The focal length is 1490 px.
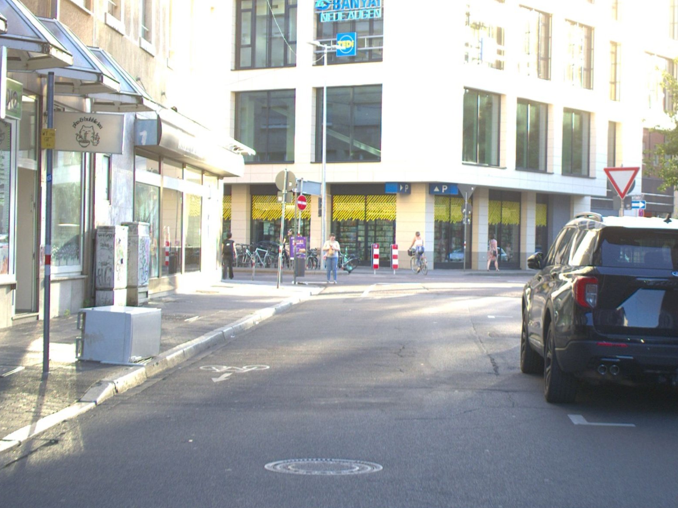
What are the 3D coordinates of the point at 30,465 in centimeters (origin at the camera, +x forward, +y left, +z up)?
(1007, 208, -142)

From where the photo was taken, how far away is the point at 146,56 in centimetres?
2901

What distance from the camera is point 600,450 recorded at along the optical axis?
1059 cm

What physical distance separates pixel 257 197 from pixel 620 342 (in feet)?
193

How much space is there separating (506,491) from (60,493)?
105 inches

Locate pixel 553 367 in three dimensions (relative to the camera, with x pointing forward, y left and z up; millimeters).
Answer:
(16465, -2387, -1252)

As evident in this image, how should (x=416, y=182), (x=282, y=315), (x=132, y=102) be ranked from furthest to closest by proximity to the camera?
(x=416, y=182)
(x=282, y=315)
(x=132, y=102)

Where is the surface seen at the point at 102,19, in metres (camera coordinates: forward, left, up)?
(25.28, 4.02, 3.96)

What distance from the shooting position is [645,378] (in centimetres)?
1356

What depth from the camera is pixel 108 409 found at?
1308 centimetres

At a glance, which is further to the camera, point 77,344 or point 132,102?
point 132,102

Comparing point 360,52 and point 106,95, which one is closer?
point 106,95

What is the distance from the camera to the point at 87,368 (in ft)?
49.7

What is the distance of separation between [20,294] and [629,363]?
10631 mm

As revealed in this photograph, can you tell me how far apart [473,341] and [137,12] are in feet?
35.7

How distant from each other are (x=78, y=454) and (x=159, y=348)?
6400mm

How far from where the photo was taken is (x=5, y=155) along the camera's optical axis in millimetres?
19839

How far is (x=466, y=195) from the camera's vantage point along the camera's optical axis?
67638 millimetres

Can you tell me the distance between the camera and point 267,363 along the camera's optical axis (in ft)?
56.8

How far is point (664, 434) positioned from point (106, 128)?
12889mm

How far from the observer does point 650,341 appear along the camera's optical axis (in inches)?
492

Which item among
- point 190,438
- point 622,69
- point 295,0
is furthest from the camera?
point 622,69

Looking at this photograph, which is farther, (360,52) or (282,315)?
(360,52)
